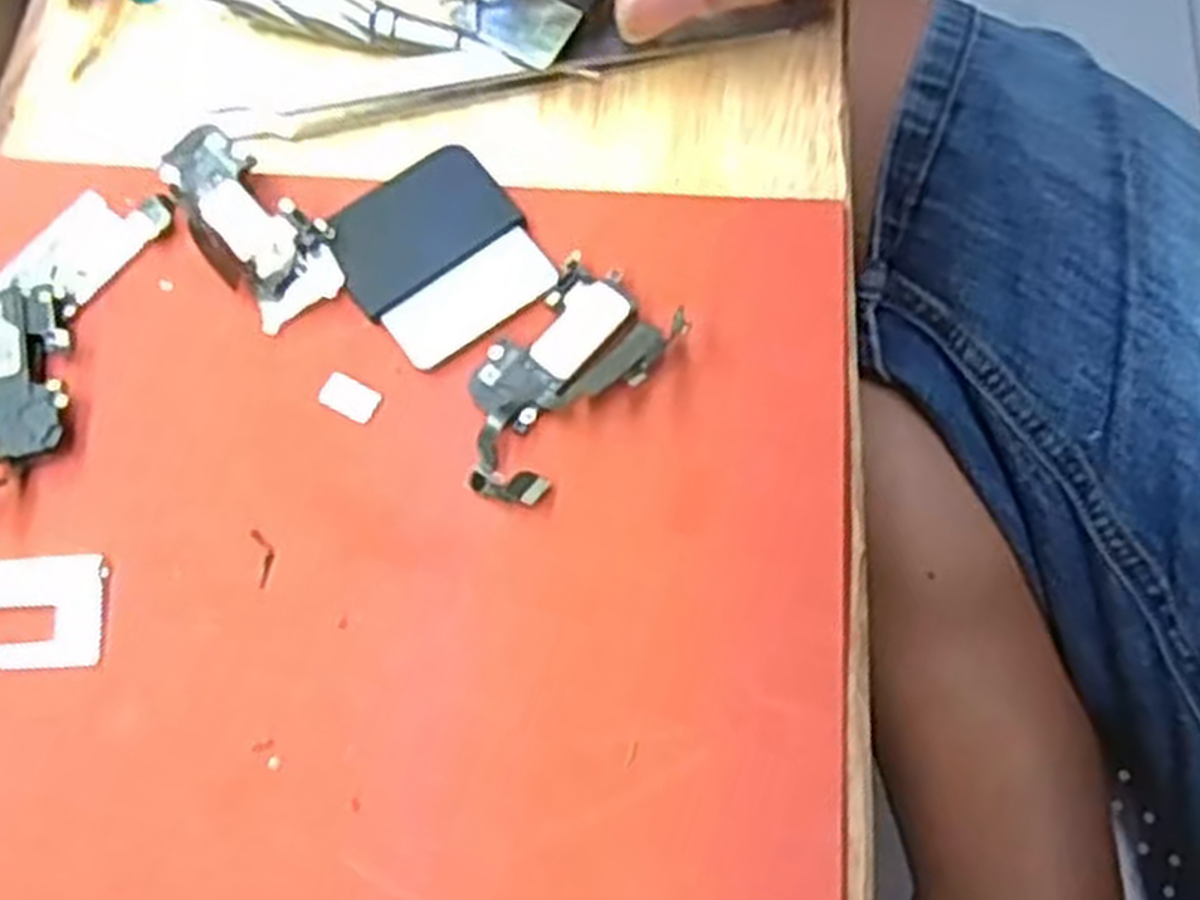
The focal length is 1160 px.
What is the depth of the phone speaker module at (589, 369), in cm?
23.7
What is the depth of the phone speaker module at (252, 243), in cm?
24.5
